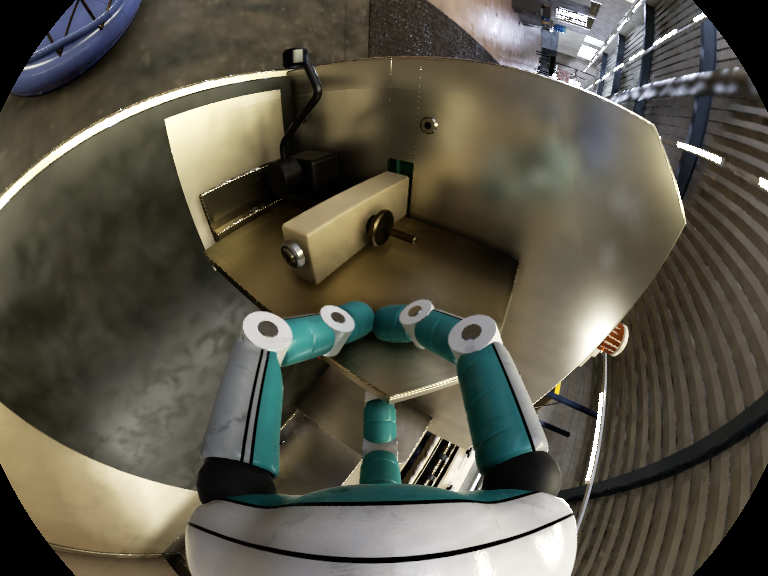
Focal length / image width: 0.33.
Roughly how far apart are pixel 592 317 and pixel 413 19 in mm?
2407

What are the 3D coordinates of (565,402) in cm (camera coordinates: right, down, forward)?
(308.4, 194.6, 324.6)

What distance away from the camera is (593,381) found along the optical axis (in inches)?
178.18

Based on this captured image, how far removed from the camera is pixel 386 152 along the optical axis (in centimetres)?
20.2

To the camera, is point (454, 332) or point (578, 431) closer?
point (454, 332)

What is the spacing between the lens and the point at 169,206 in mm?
155

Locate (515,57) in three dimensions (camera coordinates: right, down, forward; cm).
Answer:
(371.6, -651.4, 437.1)

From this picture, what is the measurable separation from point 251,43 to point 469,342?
1.329 metres

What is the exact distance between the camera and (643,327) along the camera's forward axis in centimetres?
331.1

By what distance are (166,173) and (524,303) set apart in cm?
33.7

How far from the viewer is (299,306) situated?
0.146m

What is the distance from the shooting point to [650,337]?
9.525ft

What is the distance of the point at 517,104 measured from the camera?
0.400ft

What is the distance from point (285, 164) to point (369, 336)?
0.568ft

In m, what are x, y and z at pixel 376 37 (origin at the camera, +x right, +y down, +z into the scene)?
(-0.049, -1.652, 1.096)

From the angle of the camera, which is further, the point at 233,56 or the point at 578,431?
the point at 578,431

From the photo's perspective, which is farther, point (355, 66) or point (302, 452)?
point (302, 452)

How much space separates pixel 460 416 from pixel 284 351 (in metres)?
0.436

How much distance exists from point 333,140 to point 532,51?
1481.8 centimetres

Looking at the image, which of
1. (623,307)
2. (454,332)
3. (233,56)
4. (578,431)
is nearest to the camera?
(454,332)

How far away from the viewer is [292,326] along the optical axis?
8.4 cm

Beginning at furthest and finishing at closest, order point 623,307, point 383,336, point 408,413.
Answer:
point 408,413 > point 623,307 > point 383,336

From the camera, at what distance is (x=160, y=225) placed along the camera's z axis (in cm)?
15.4
